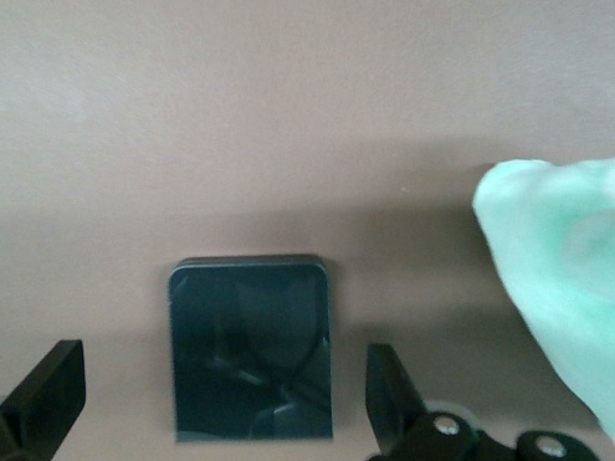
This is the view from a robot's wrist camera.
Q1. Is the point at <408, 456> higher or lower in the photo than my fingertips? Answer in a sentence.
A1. In the photo, the point at <408, 456> appears lower than the fingertips.

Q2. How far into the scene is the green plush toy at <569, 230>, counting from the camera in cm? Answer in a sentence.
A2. That's 14.3 centimeters.

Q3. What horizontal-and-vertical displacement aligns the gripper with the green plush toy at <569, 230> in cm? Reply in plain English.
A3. Needs 10.3 centimeters to the right and 4.7 centimeters up to point at the green plush toy at <569, 230>.

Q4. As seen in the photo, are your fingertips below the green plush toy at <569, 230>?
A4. Yes.

